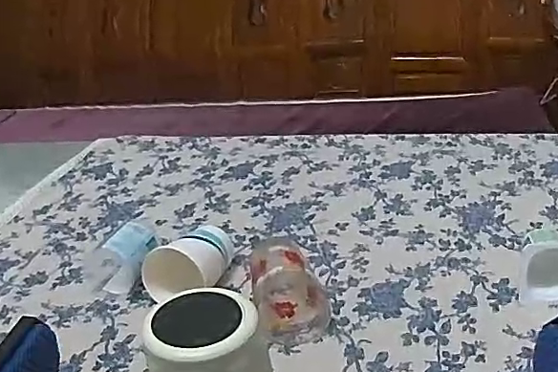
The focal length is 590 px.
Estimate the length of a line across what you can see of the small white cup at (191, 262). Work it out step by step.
Actual size ≈ 10.2 cm
Opposite edges: (144, 286), (233, 242)
Size in the image = √((233 - 144)² + (286 - 242)²) = 99 px
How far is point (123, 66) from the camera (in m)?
1.78
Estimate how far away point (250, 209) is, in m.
0.75
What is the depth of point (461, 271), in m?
0.58
